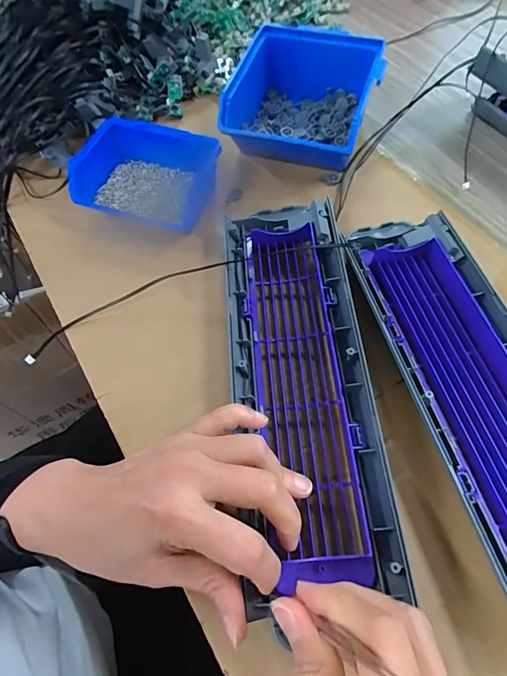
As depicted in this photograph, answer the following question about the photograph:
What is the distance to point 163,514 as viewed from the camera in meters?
0.18

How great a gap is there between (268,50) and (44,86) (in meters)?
0.21

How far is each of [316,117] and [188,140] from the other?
0.462 feet

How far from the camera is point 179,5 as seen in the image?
16.32 inches

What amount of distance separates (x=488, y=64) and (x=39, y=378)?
75.5cm

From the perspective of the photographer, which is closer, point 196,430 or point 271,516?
point 271,516

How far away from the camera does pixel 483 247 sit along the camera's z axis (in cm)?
32.6

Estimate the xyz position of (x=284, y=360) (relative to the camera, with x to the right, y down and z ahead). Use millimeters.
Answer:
(22, 16, 283)

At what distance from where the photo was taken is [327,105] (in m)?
0.40

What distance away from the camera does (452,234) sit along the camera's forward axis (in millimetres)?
297

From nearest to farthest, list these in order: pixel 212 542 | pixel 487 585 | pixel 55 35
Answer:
pixel 212 542 → pixel 487 585 → pixel 55 35

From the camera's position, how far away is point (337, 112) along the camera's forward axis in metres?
0.39

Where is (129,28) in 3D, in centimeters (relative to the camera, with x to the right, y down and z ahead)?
(-12.6, -31.4, 40.7)

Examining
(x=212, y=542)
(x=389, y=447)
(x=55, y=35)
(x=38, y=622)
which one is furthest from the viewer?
(x=55, y=35)

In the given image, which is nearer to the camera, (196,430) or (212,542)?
(212,542)

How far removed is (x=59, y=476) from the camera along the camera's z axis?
0.22 m

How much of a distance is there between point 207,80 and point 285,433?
376mm

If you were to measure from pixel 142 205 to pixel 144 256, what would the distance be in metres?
0.05

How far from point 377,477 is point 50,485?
0.18m

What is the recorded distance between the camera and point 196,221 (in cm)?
34.1

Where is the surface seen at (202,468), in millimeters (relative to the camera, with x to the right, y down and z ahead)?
(-25, 64, 197)

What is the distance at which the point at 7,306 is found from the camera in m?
0.58

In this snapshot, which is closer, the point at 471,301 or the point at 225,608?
the point at 225,608
